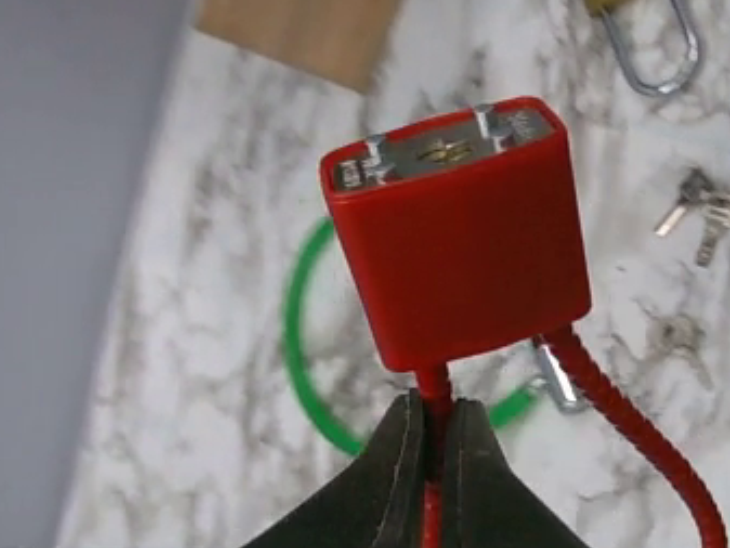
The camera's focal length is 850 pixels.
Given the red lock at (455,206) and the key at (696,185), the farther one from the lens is the key.
